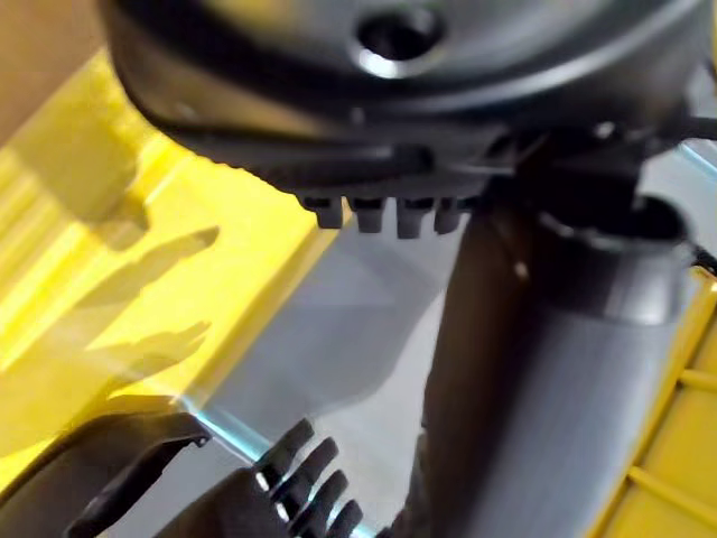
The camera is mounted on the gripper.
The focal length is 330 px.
The surface at (538, 373) closer than the surface at (93, 194)?
Answer: Yep.
Could you check if the surface at (55, 135) is closer to the camera than 20 cm?
Answer: Yep.
How far are the surface at (290, 26) and the surface at (55, 135) from each other?
Answer: Best guess: 11.5 cm.
Less than 10 cm from the camera: is that where the surface at (503, 176) is?
Answer: Yep.
